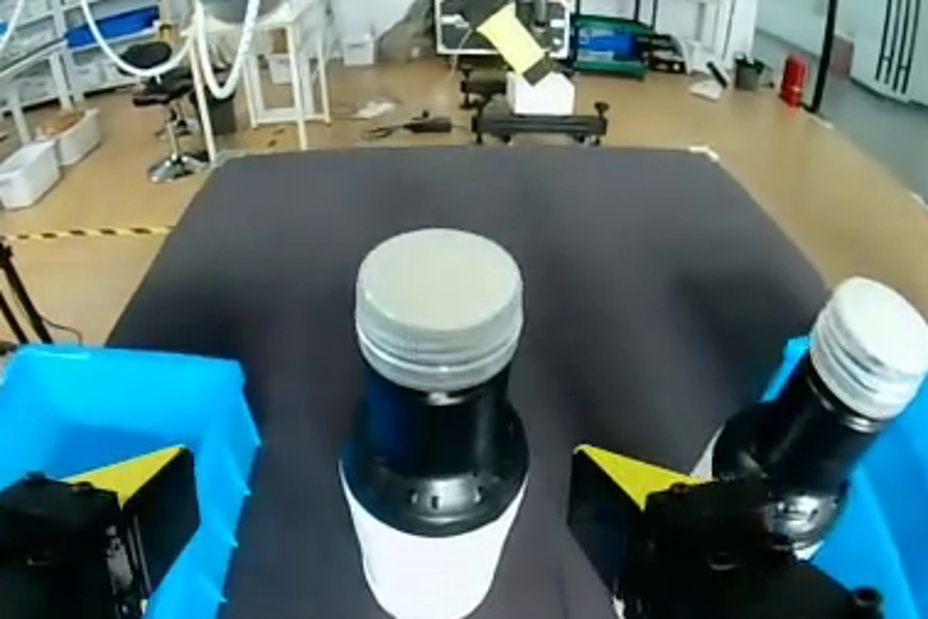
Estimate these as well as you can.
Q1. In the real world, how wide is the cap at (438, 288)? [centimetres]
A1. 3.7 centimetres

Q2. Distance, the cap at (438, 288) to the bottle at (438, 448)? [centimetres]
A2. 4.3 centimetres

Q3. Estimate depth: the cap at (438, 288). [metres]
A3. 0.116 metres

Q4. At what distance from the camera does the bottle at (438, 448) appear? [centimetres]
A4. 12.9 centimetres

